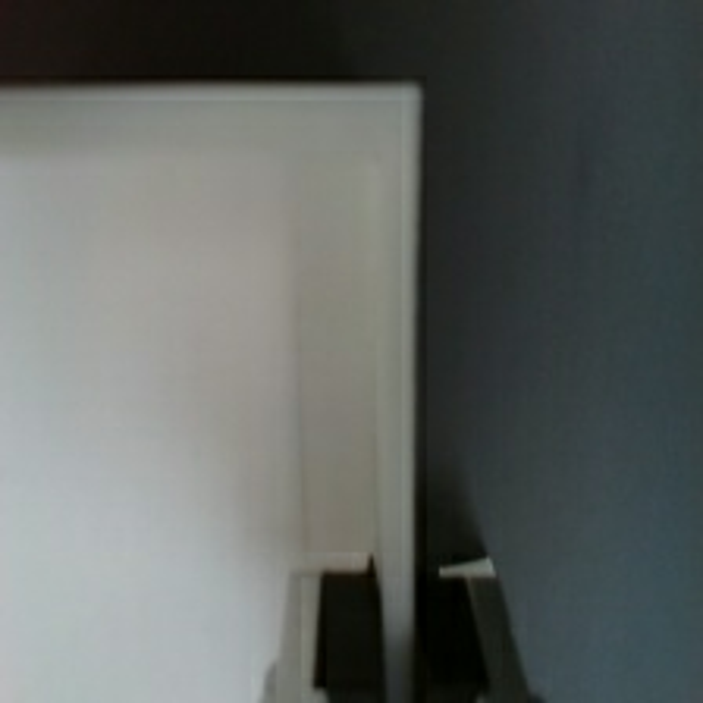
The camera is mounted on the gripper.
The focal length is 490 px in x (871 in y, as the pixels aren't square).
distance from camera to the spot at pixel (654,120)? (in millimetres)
179
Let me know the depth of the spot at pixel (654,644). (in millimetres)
207
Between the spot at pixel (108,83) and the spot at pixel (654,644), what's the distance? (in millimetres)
245
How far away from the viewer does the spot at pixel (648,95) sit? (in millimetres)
178
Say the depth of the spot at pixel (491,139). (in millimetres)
179
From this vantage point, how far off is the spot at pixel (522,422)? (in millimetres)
193
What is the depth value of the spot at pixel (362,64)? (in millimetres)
174
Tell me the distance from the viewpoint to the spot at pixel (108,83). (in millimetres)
174
